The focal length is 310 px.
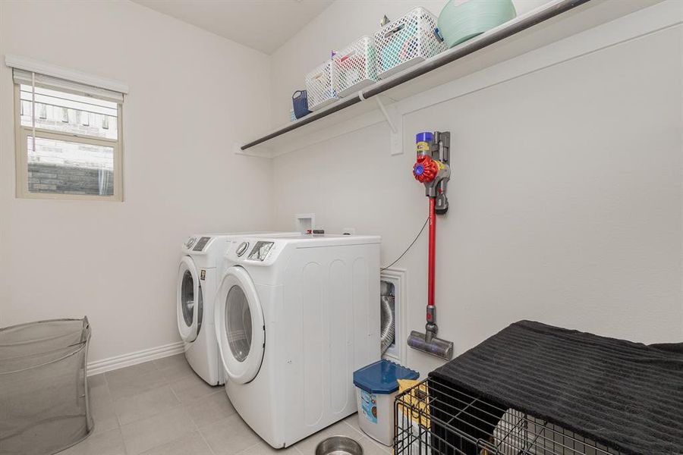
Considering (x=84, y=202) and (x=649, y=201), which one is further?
(x=84, y=202)

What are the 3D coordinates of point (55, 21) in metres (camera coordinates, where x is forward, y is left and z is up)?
(2.32, 2.13, 1.53)

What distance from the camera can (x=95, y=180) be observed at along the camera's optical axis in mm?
2498

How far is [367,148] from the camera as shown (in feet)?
7.63

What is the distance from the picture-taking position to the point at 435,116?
1.89 m

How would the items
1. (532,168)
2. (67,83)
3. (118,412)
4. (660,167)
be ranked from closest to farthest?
(660,167), (532,168), (118,412), (67,83)

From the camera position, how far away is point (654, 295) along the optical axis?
1.18 meters

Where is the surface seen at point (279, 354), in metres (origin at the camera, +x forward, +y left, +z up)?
(1.52, 0.30, -0.62)

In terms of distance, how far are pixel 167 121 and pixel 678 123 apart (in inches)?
131

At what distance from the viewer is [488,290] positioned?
1.65 m

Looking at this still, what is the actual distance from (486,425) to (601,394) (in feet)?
1.03

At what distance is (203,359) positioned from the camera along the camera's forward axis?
2.25 meters

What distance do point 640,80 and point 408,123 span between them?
1.10 m

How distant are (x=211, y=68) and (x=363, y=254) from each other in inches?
99.7

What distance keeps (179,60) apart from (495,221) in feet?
10.0

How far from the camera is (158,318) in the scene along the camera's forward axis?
9.04 ft

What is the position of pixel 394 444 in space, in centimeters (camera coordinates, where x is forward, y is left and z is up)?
(86, -15, -60)

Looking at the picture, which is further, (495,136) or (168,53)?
(168,53)

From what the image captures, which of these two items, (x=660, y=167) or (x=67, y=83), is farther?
(x=67, y=83)

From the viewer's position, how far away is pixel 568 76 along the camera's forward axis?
1.39 meters

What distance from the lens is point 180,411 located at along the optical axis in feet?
6.32

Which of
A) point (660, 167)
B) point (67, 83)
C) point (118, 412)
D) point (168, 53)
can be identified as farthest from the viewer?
point (168, 53)

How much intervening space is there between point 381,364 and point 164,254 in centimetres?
212
